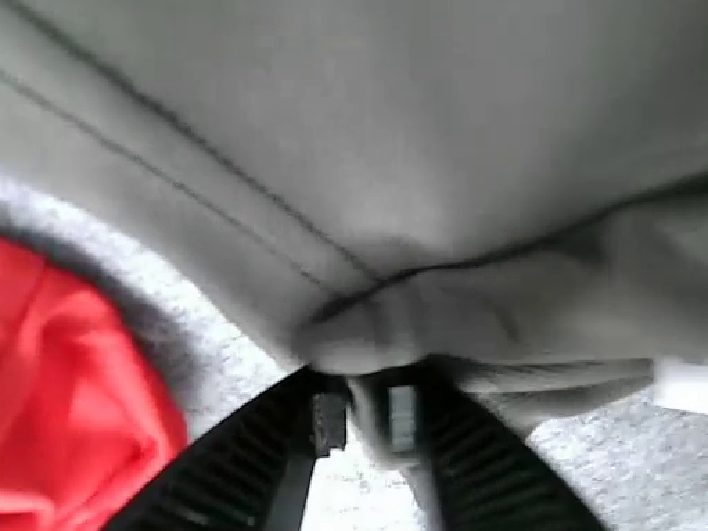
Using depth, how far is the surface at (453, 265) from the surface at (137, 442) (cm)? Straight line: 7.2 cm.
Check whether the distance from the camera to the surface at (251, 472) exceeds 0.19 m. No.
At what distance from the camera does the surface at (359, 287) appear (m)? 0.122 m, roughly.
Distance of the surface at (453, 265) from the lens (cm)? Around 12.3 cm.
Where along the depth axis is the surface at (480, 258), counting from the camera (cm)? Somewhere near 12.1 cm.
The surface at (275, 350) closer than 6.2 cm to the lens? No.
